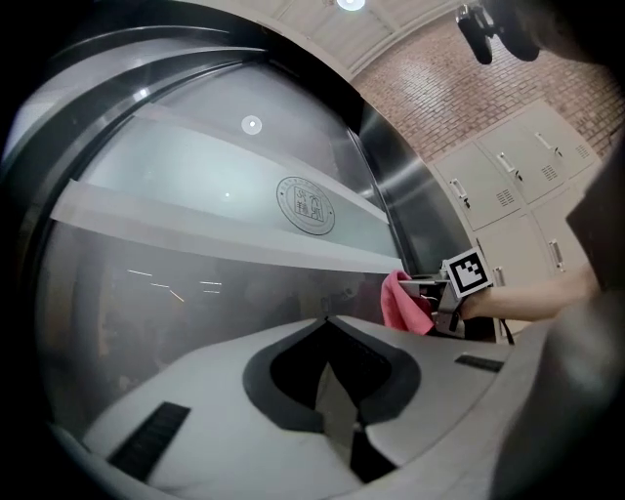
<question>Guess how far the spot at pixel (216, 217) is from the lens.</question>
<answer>0.135 m</answer>
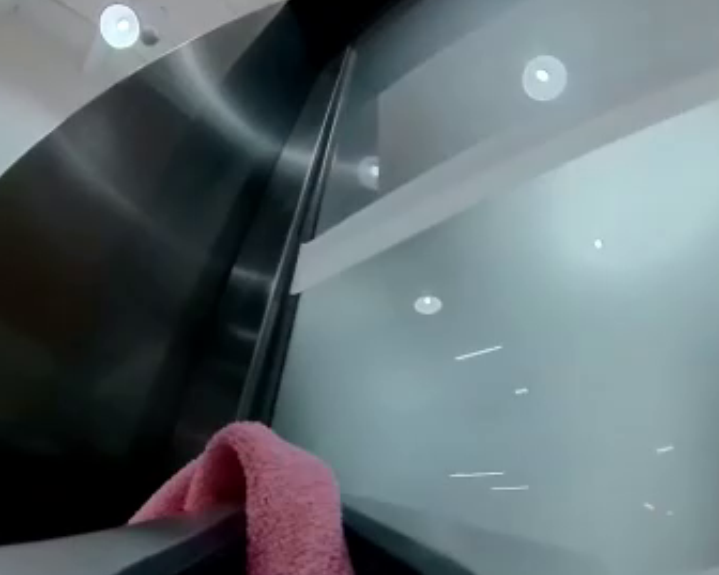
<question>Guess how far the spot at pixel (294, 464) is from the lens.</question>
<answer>0.084 m</answer>
